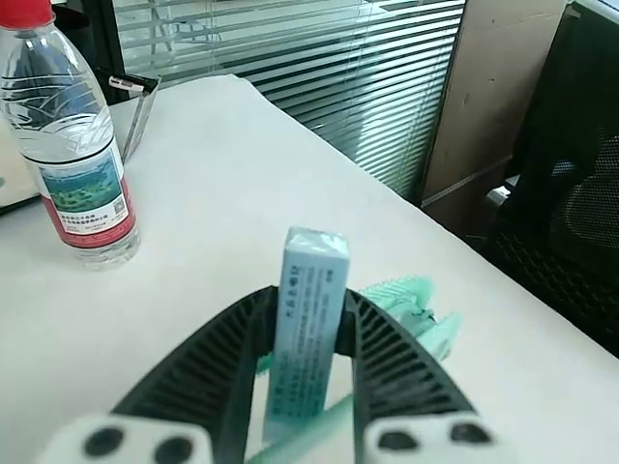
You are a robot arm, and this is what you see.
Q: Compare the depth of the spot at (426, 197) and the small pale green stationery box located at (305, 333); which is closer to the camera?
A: The small pale green stationery box located at (305, 333) is closer to the camera.
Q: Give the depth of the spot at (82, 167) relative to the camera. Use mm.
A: 310 mm from the camera.
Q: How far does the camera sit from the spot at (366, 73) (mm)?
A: It's 876 mm away.
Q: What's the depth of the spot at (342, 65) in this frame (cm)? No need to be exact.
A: About 83 cm from the camera.
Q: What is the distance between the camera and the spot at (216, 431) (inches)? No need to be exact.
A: Roughly 3 in from the viewpoint.
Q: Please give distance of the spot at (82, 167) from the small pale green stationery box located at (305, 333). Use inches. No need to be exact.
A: The distance is about 10 in.
